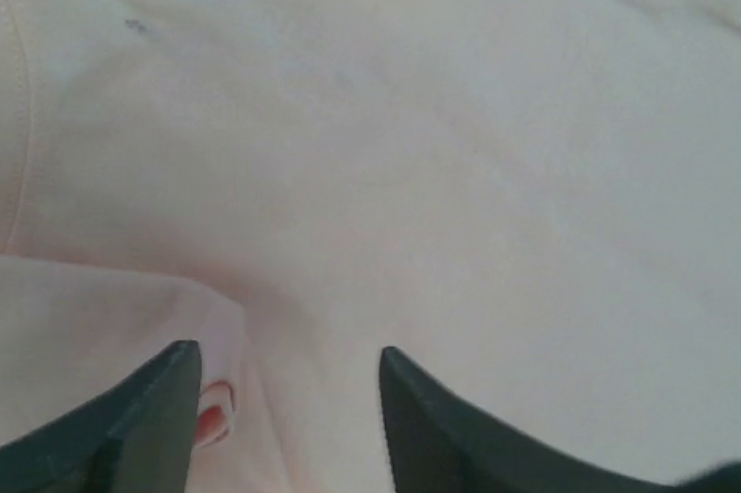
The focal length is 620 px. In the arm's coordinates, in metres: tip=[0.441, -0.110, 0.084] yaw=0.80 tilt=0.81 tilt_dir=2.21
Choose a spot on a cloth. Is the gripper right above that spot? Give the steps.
Cloth: pixel (486, 137)
Where the gripper would land: (256, 321)
Offset right in the picture ≈ 0.081 m
Offset up in the picture ≈ 0.065 m
Picture right, in the arm's axes = (cos(yaw), sin(yaw)) = (cos(0.80), sin(0.80)) = (0.697, 0.717)
Picture up, in the arm's axes = (-sin(yaw), cos(yaw)) = (-0.717, 0.697)
Move = offset right × picture right + offset up × picture up = 0.081 × (0.697, 0.717) + 0.065 × (-0.717, 0.697) = (0.010, 0.103) m
Goal = tip + move = (0.441, -0.110) + (0.010, 0.103) = (0.451, -0.007) m
Length of the move = √(0.010² + 0.103²) = 0.103 m
Lined up (within 0.02 m)? 0.103 ≥ 0.02, so no
